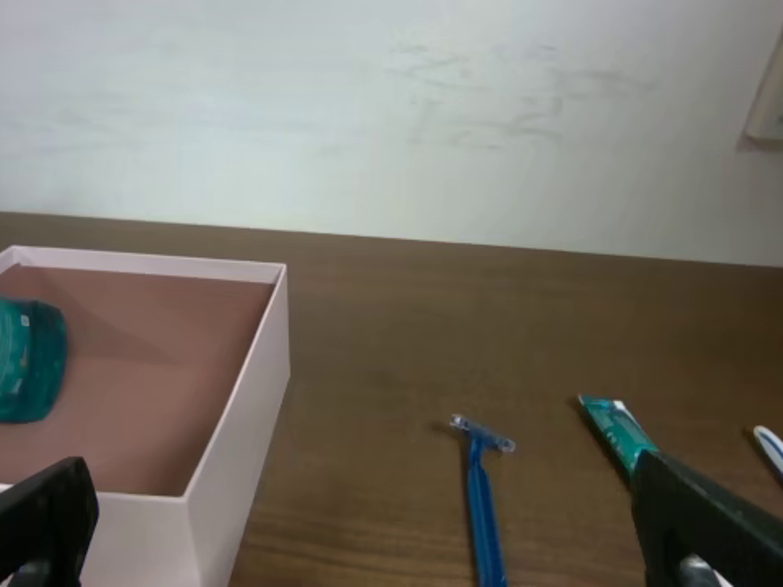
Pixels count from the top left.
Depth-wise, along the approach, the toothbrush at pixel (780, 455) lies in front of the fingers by 0.18 metres.
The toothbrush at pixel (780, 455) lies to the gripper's right.
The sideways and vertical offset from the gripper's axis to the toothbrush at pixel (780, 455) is 0.27 metres right and 0.16 metres down.
